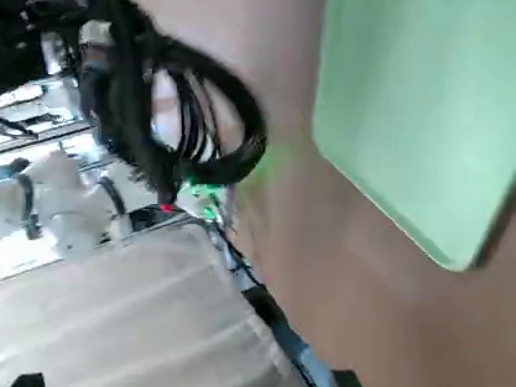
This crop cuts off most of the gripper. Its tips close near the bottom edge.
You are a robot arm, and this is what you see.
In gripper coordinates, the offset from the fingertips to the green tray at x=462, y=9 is twenty centimetres right, eighteen centimetres up and twenty-four centimetres forward.
